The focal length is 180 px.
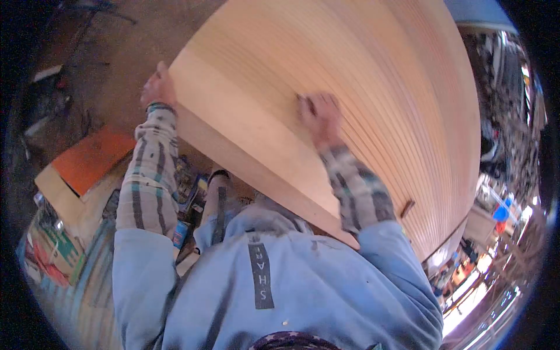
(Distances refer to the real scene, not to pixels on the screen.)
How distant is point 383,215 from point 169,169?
1.363 ft

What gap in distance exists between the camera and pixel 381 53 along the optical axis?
34.2 cm

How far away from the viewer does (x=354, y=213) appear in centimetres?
33.7

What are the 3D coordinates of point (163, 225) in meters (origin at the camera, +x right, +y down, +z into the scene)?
(-0.170, 0.083, 0.217)

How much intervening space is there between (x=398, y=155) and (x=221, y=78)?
0.564 m

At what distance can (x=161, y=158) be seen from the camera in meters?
0.254

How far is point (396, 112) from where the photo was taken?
0.424 meters

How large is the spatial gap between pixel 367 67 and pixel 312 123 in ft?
0.737

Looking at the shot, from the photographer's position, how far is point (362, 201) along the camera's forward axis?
1.084 ft

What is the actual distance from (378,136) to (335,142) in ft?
0.654

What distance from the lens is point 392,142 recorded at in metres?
0.473

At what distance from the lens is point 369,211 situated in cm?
32.0

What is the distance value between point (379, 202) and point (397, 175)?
311 millimetres

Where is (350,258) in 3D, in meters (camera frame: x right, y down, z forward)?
(0.112, 0.135, 0.236)

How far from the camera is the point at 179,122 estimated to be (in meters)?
0.359

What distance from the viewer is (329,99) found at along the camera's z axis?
339 millimetres

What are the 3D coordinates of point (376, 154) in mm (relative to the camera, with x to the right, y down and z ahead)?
(297, -47, 482)

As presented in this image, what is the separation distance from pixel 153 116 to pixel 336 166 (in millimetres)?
382
